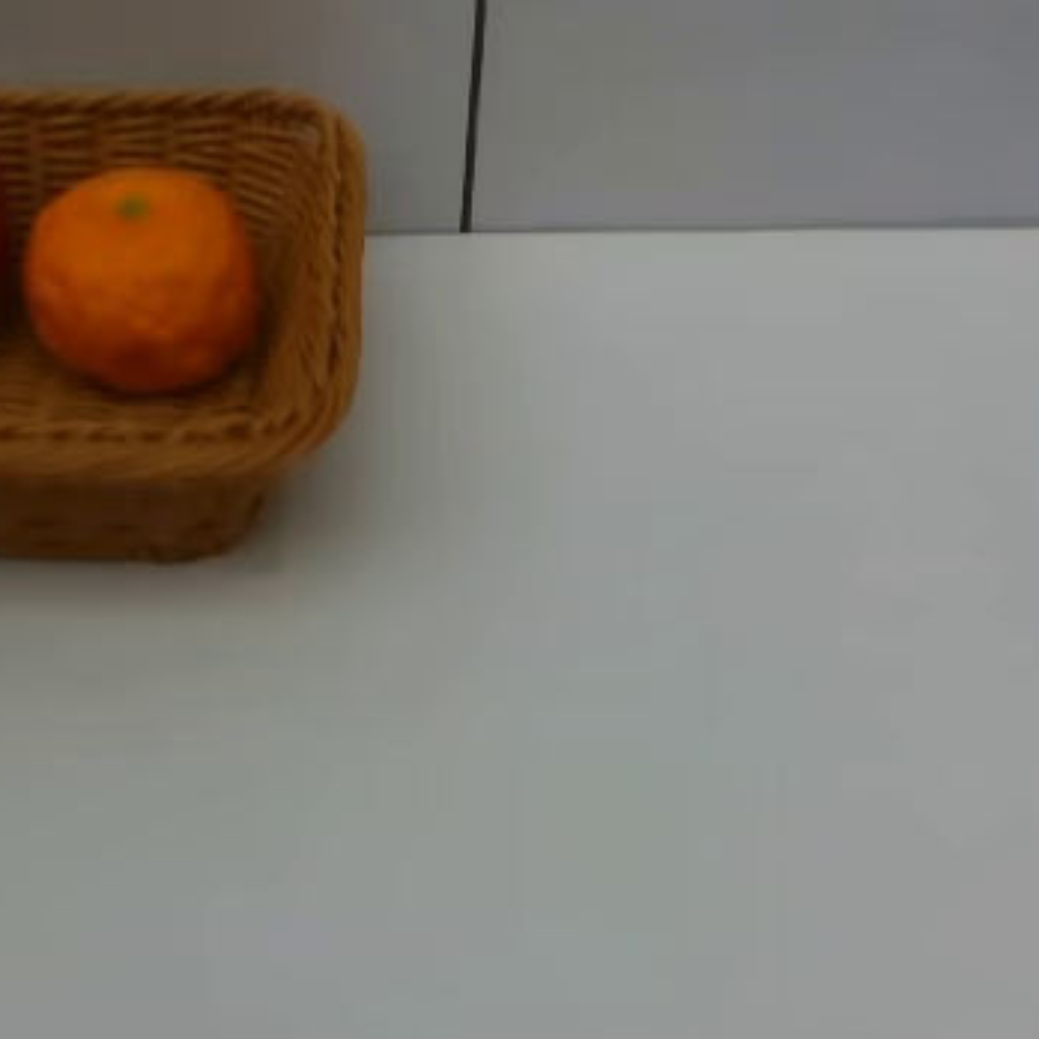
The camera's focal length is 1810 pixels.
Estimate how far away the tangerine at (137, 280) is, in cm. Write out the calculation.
Real span ~ 7.5 cm
Edges: (25, 280), (258, 280)
Apparent span = 258 - 25 = 233 px
Depth = focal length * real span / apparent span = 1810 * 7.5 / 233 = 58.3 cm
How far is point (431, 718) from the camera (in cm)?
52.2
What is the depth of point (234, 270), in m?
0.582
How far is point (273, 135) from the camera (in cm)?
63.4
